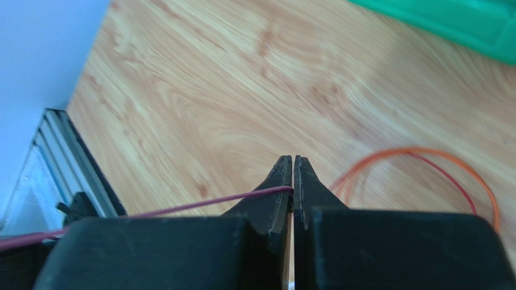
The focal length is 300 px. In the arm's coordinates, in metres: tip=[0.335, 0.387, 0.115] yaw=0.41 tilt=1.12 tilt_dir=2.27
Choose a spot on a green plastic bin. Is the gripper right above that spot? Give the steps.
Green plastic bin: pixel (494, 23)
Where the gripper would land: (356, 168)
Offset right in the image: about 0.095 m
Offset up in the image: about 0.073 m
Image right, in the arm's axes = (cos(yaw), sin(yaw)) = (cos(0.41), sin(0.41)) = (0.917, 0.399)
Image up, in the arm's axes = (-sin(yaw), cos(yaw)) = (-0.399, 0.917)
Move = offset right * image right + offset up * image up = 0.095 * (0.917, 0.399) + 0.073 * (-0.399, 0.917) = (0.058, 0.105) m
Target = tip + move = (0.335, 0.387) + (0.058, 0.105) = (0.393, 0.492) m
Length of the move = sqrt(0.058^2 + 0.105^2) = 0.120 m
Lined up (within 0.02 m)? 0.120 >= 0.02, so no
